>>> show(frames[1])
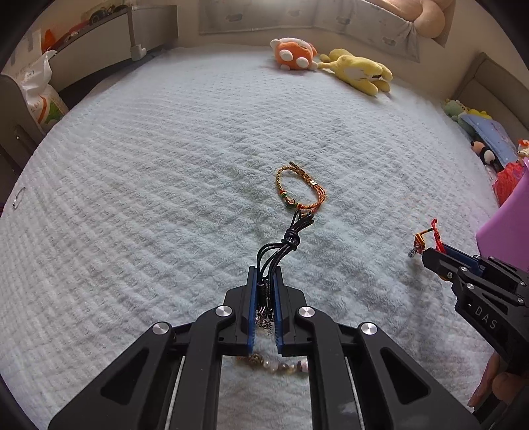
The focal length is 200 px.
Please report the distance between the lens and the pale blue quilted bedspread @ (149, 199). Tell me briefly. It's roughly 7.5 inches from the lens.
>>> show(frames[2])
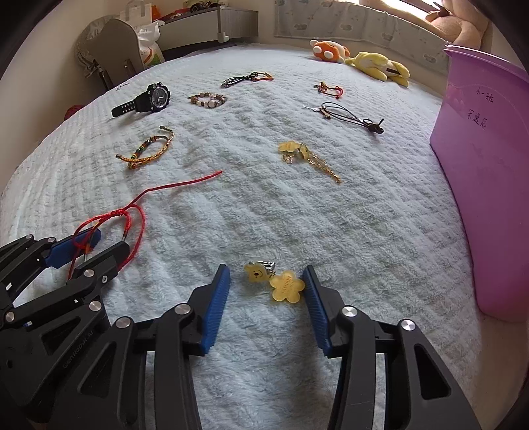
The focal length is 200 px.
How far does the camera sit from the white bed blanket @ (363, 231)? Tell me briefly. Close to 5.3 inches.
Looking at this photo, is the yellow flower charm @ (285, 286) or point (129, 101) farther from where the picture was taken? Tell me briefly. I'd go with point (129, 101).
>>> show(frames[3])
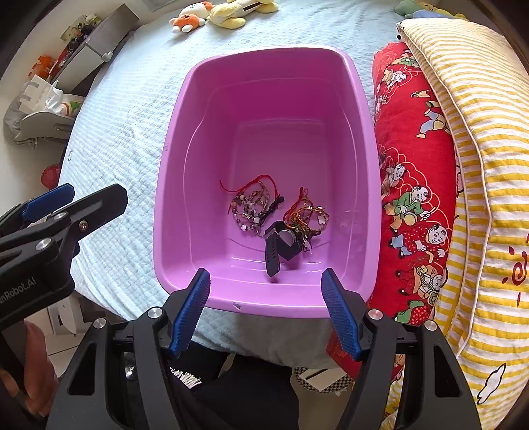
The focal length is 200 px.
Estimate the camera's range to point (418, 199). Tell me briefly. It's about 6.7 inches away.
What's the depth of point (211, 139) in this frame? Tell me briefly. It's 12.9 inches away.
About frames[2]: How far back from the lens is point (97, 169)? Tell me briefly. It's roughly 6.9 inches from the lens.
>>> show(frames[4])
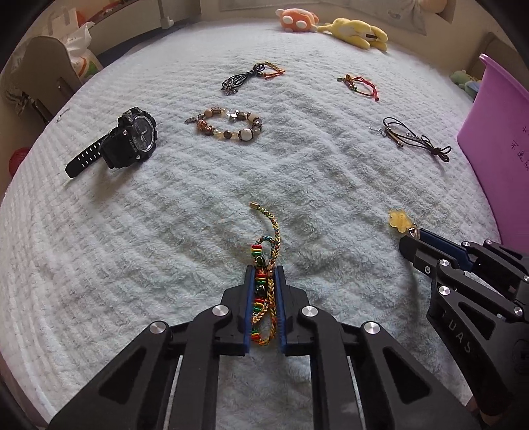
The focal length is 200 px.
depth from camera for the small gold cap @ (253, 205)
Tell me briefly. It's roughly 5.6 inches from the lens.
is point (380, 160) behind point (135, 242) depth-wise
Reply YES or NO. YES
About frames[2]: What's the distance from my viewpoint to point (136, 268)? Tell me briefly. I'd estimate 4.4 inches.
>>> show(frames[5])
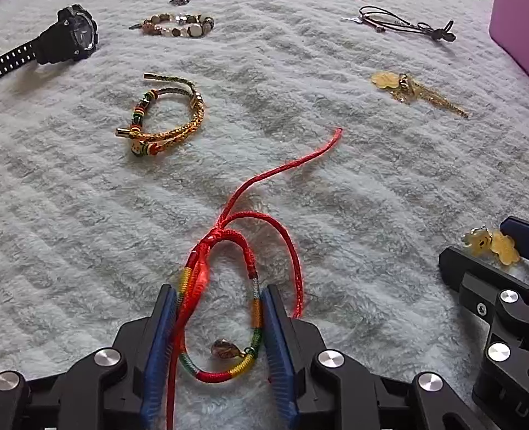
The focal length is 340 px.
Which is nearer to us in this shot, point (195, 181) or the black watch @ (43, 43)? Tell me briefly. Point (195, 181) is nearer.
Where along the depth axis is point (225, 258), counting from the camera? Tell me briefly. Looks like 5.1 inches.
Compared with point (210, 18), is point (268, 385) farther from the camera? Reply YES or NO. NO
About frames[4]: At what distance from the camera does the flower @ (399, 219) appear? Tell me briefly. It's 5.4 inches away.
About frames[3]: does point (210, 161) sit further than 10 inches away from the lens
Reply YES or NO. YES
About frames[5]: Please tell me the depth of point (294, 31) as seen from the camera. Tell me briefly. That's 10.0 inches.
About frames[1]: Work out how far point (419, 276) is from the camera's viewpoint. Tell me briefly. It's roughly 6.6 inches from the lens.
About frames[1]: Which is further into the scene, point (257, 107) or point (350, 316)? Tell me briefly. point (257, 107)
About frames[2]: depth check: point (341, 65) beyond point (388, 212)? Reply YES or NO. YES
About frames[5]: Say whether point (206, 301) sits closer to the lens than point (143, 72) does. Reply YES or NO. YES
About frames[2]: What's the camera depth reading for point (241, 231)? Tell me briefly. About 5.2 inches.
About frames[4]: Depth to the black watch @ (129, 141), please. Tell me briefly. It's 5.6 inches away.
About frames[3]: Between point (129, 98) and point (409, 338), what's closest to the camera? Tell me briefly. That would be point (409, 338).
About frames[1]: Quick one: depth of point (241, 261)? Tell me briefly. Maybe 6.6 inches.
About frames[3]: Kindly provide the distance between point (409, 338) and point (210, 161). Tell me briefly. I get 13.9 inches.
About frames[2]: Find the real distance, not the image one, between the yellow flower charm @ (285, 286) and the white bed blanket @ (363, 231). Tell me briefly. My estimate is 2.8 inches.
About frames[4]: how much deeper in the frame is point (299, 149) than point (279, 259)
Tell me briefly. Something like 1.7 inches.
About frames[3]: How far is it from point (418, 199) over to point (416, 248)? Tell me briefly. Straight line: 2.1 inches.
